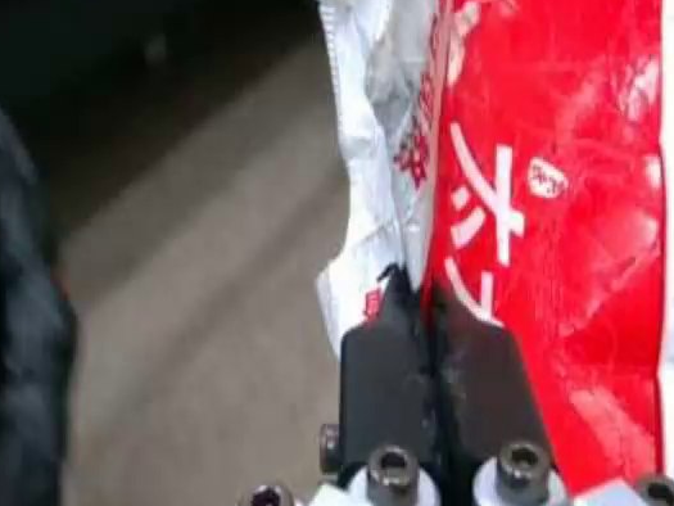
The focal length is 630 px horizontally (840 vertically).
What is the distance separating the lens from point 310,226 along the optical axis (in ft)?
2.667

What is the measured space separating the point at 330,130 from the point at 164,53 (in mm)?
565

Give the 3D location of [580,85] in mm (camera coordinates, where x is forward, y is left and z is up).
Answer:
(157, -62, 32)

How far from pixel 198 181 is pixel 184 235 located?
11.5 cm

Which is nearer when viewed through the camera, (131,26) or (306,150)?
(131,26)

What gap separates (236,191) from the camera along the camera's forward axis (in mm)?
911

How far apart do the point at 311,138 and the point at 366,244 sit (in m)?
0.845

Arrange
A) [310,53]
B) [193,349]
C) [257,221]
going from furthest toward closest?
[310,53] → [257,221] → [193,349]

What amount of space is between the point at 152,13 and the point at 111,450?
0.436m

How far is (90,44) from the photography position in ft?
2.483

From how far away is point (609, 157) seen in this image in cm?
15.4

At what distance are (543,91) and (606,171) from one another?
0.071 feet

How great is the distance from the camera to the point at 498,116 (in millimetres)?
157

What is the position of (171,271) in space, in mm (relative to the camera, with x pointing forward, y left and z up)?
(800, 208, -19)

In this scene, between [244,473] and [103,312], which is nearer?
[244,473]

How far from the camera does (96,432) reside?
623mm

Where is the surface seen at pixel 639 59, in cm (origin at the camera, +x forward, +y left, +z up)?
(15.7, -7.7, 3.7)

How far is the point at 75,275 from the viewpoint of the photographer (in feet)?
2.712

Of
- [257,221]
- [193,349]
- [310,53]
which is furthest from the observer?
[310,53]

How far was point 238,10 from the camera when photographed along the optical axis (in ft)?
4.932

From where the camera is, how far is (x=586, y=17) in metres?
0.159

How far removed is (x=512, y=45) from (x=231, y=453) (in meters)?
0.471
